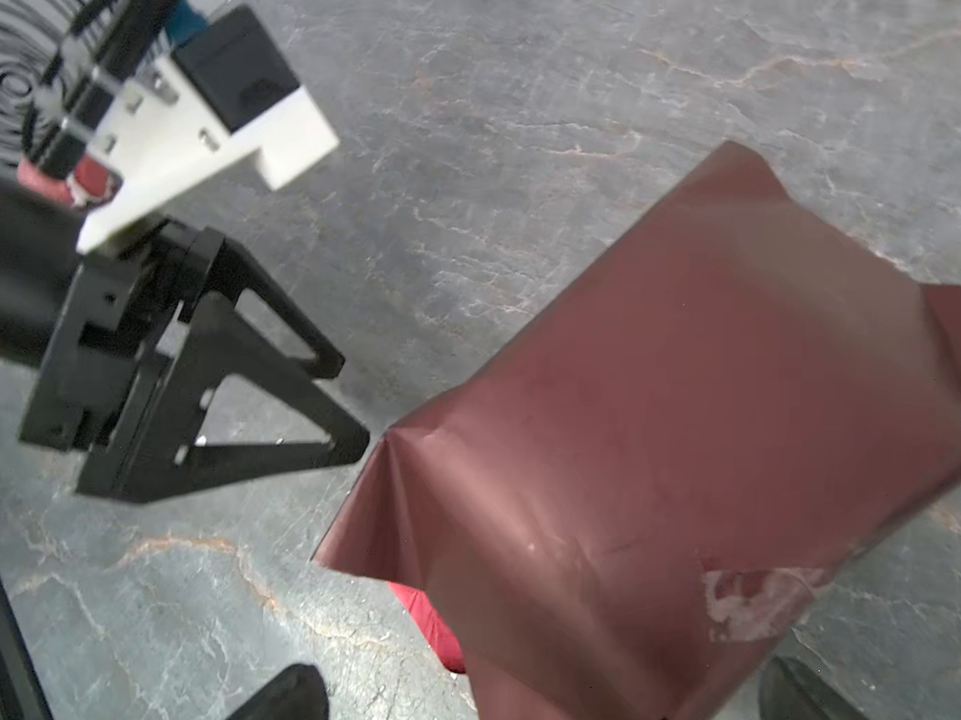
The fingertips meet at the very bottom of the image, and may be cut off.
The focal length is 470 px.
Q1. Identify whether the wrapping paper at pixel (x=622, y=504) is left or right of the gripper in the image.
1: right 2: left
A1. 1: right

